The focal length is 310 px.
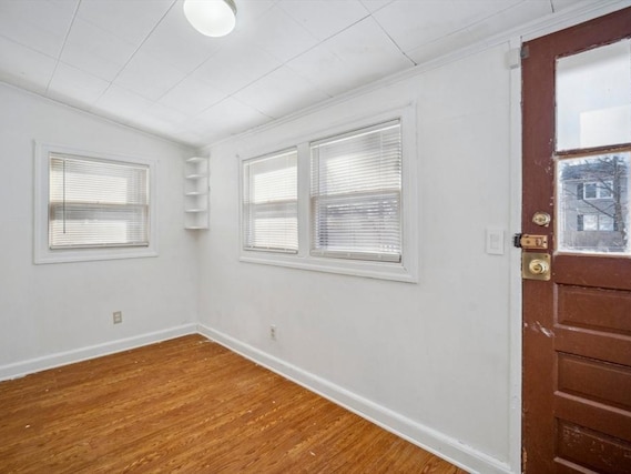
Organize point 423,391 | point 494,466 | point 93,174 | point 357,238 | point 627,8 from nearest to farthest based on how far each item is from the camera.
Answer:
point 627,8, point 494,466, point 423,391, point 357,238, point 93,174

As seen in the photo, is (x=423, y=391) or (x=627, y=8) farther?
(x=423, y=391)

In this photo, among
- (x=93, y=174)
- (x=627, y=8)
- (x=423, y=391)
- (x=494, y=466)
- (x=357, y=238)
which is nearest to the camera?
(x=627, y=8)

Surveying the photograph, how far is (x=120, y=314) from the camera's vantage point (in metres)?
3.43

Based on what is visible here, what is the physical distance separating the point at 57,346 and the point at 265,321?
2060mm

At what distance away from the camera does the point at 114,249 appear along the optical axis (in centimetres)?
342

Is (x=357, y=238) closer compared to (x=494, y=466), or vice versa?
(x=494, y=466)

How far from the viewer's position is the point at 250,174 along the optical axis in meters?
3.24

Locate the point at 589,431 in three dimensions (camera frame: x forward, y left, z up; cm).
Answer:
(136, -122, -87)

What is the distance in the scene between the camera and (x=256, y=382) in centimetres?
269

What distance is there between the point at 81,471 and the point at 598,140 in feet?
10.1

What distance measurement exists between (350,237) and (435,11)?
55.5 inches

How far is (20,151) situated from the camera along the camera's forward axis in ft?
9.36

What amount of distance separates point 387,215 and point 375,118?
0.67 meters

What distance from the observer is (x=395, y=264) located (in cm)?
203

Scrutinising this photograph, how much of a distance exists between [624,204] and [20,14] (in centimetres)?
340

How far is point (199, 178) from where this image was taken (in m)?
3.88

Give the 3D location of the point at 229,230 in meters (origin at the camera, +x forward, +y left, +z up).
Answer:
(3.49, 0.98, 0.08)

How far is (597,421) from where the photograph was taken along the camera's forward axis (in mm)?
1335

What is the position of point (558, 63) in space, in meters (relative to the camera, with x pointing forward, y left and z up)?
(1.42, -1.13, 0.81)

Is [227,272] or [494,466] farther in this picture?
[227,272]

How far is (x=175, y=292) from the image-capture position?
3855 millimetres

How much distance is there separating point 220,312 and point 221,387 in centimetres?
115
